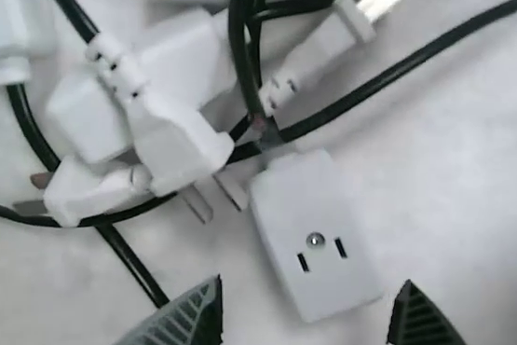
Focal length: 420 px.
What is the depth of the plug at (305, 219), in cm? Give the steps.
Physical span ~ 5.4 cm
Edge pixels: (283, 156), (338, 312)
Span in pixels = sqrt((338 - 283)**2 + (312 - 156)**2) = 165 px
Distance = focal length * physical span / span in pixels = 420 * 5.4 / 165 = 13.7 cm
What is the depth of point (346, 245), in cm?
13.2
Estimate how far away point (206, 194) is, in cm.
14.6
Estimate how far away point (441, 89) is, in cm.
13.5
